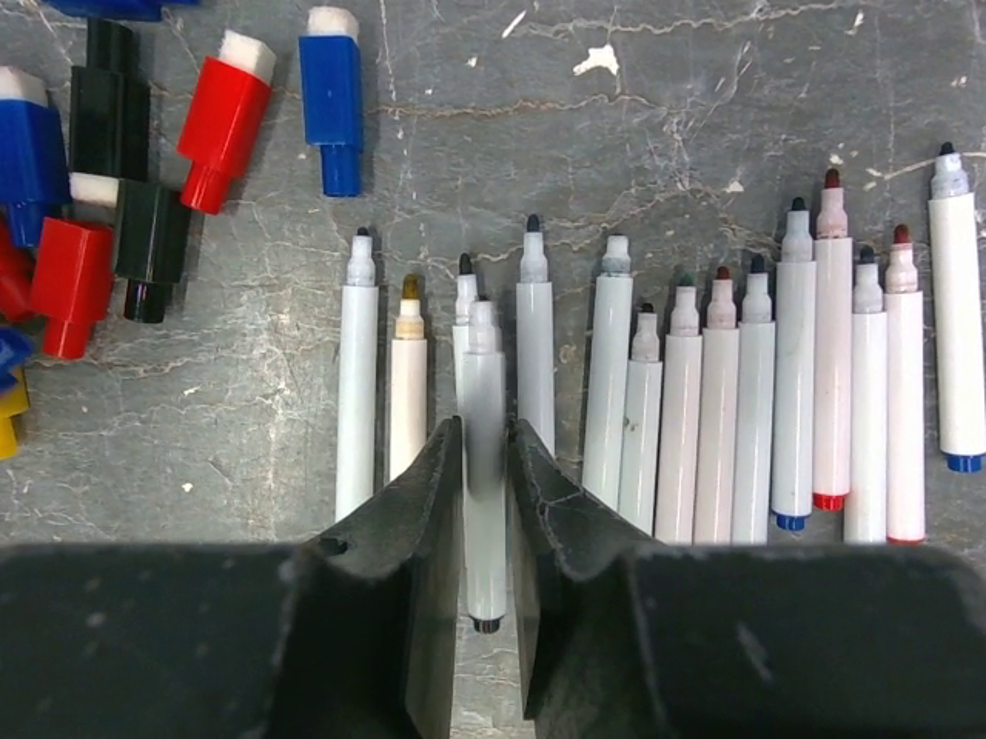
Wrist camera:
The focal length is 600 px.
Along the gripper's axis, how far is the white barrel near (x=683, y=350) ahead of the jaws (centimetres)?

1.8 cm

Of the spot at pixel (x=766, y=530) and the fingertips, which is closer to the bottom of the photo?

the spot at pixel (x=766, y=530)

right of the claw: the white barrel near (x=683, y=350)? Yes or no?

yes

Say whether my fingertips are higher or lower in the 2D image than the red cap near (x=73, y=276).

lower

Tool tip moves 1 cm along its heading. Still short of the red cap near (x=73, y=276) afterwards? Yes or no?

yes

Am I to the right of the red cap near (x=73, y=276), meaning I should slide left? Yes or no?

yes

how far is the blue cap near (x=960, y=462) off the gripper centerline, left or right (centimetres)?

12.6 cm right

